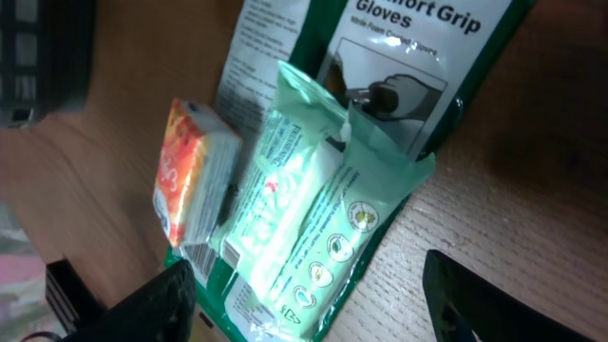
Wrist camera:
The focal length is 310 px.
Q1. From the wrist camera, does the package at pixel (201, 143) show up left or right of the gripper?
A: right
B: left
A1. B: left

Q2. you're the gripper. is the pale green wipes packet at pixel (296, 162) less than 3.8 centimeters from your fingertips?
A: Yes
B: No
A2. B: No

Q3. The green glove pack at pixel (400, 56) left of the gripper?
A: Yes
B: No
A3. B: No

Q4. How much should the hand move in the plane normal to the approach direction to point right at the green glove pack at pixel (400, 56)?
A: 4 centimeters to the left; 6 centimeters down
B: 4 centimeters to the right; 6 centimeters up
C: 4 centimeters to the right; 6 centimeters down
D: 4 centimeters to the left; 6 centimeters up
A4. B: 4 centimeters to the right; 6 centimeters up

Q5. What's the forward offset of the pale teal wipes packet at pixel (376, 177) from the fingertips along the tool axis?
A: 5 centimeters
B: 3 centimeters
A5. B: 3 centimeters

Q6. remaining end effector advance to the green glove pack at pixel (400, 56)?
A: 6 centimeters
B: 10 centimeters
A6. A: 6 centimeters

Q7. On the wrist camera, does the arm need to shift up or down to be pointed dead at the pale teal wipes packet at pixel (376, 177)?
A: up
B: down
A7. A: up

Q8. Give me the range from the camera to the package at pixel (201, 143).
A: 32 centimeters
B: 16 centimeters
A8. B: 16 centimeters

